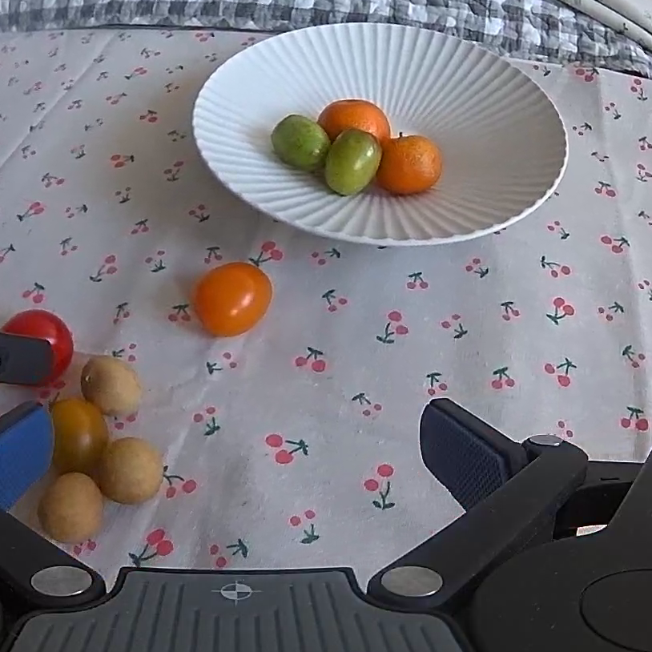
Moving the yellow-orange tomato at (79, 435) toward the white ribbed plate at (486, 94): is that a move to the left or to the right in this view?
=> right
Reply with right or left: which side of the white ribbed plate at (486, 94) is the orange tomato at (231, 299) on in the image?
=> left
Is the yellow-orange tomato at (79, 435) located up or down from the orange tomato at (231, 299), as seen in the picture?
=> down
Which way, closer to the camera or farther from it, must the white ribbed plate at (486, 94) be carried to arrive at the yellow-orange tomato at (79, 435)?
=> closer
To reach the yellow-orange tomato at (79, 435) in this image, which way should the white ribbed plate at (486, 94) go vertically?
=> down
